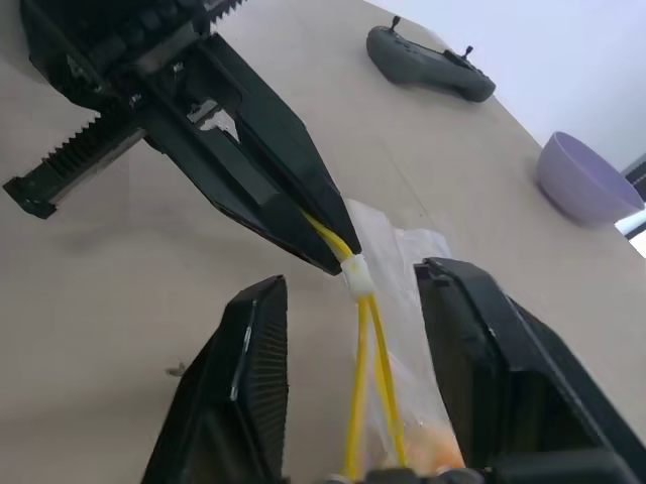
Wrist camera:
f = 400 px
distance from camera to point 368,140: 13.0 in
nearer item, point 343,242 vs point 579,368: Point 579,368
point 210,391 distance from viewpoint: 2.4 in
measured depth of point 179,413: 2.4 in
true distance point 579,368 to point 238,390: 2.1 in
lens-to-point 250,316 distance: 2.9 in
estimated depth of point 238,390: 2.4 in
